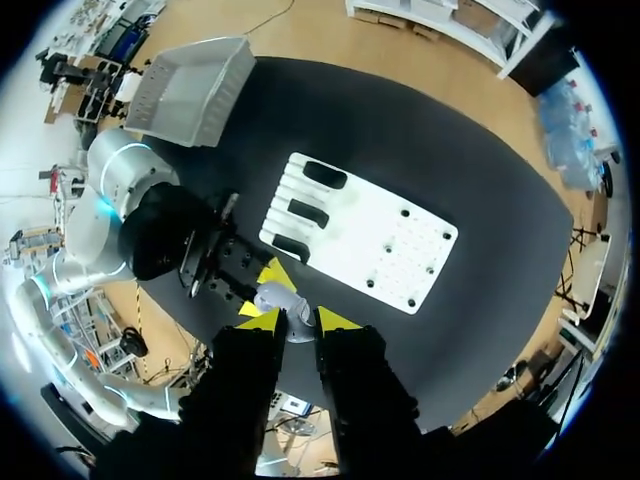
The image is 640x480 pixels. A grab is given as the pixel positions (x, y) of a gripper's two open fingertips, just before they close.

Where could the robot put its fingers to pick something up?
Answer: [[290, 257], [299, 234]]

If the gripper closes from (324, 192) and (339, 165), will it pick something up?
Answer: Yes

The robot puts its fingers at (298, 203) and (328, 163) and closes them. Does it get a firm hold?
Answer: No

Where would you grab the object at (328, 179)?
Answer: [[320, 191], [332, 162]]

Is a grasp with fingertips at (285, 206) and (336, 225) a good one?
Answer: Yes

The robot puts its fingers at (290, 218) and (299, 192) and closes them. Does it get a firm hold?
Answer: Yes

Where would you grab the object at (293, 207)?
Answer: [[305, 225], [316, 200]]

